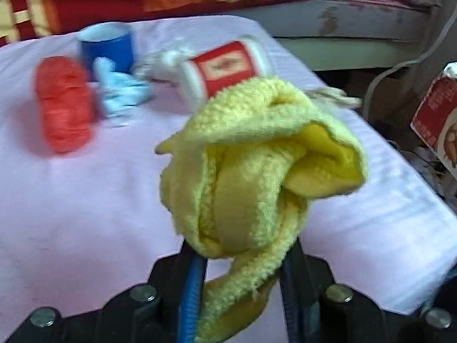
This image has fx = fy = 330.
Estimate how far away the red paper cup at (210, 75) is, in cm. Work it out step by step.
Real size: about 9.0 cm
Edges: (181, 90), (264, 50)
Size in the image = sqrt((264 - 181)^2 + (90 - 50)^2) = 92 px
Distance from the camera = focal length * real size / size in the image = 330 * 9.0 / 92 = 32.3 cm
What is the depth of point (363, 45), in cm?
85.3
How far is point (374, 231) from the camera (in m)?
0.227
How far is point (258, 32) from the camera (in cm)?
52.8
